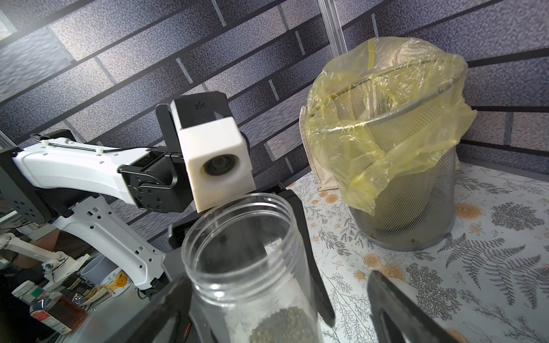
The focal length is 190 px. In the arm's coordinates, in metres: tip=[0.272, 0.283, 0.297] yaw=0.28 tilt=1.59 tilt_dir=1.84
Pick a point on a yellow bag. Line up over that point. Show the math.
Yellow bag: pixel (361, 141)
Going straight down, the gripper lands: below the picture
Gap right in the picture ≈ 0.107 m
Gap up in the picture ≈ 0.187 m
Picture right, in the arm's axes = (cos(yaw), sin(yaw)) = (cos(0.28), sin(0.28)) = (0.961, 0.276)
Picture up, in the arm's axes = (-sin(yaw), cos(yaw)) = (-0.276, 0.961)
Move = gap right × picture right + gap up × picture up = 0.107 × (0.961, 0.276) + 0.187 × (-0.276, 0.961) = (0.051, 0.209) m
Goal = tip + move = (0.272, 0.283) + (0.051, 0.209) = (0.323, 0.492) m
Distance to move = √(0.051² + 0.209²) = 0.215 m
Lined up before the move (within 0.02 m)? 0.215 ≥ 0.02, so no
